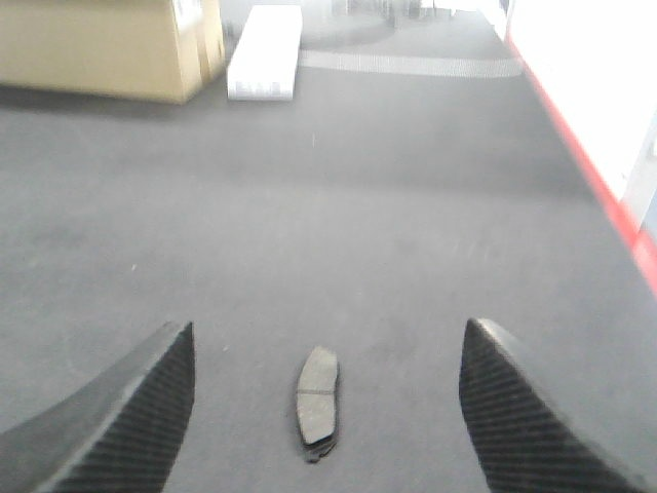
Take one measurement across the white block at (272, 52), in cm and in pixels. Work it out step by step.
Real size ≈ 14.9 cm
Opposite edges: (236, 48), (297, 56)
Apparent size = √((297 − 236)² + (56 − 48)²) = 62 px
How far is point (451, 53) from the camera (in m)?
1.38
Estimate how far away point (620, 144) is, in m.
0.82
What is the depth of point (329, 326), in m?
0.53
